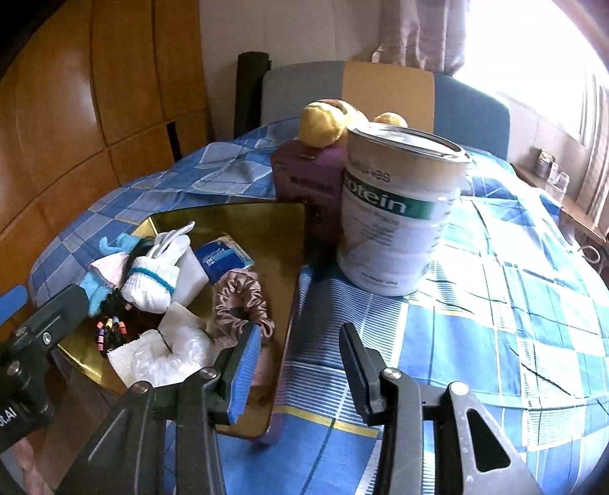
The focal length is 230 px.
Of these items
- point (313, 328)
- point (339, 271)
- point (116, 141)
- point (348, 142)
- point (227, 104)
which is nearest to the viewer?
point (348, 142)

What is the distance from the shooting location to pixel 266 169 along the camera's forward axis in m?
0.531

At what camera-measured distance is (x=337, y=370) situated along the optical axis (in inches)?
7.03

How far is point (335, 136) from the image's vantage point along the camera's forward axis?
238mm

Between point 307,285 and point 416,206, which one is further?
point 307,285

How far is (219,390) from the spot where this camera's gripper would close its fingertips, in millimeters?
67

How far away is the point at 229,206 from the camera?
315 millimetres

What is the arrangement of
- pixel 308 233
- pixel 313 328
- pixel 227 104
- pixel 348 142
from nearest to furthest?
1. pixel 348 142
2. pixel 313 328
3. pixel 308 233
4. pixel 227 104

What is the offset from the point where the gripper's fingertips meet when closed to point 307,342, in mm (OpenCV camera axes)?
(6, 34, 79)

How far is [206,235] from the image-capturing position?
0.343 metres

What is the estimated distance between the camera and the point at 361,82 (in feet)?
2.251

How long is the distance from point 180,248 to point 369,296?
8.47 inches

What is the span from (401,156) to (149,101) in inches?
47.64

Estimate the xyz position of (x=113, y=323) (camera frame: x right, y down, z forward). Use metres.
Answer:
(-0.181, 0.056, 0.169)

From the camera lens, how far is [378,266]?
0.226m

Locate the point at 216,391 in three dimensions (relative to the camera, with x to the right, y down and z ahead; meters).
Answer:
(-0.029, 0.043, 0.069)

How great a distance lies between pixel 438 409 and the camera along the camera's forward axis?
6.1 centimetres

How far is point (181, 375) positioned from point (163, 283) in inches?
3.90

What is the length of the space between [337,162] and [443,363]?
239 mm

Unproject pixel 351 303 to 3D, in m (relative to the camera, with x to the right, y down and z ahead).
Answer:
(0.054, 0.039, 0.237)

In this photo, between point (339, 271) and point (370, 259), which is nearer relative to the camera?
point (370, 259)

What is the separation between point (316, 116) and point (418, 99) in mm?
765

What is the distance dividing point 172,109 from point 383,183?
127.2 cm

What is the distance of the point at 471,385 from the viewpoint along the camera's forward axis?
15.7cm

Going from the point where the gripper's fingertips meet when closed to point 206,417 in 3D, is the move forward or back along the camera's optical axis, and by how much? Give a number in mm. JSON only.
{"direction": "back", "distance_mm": 76}

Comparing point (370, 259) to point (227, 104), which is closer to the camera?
point (370, 259)

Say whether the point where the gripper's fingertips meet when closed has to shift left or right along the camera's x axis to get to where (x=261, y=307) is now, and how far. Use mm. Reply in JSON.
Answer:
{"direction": "left", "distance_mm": 32}
